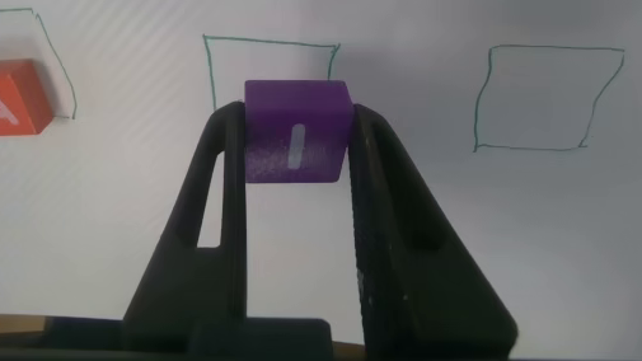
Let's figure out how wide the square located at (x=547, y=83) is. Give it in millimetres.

That'd be about 48 millimetres.

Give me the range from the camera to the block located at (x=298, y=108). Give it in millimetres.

Roughly 115 millimetres.

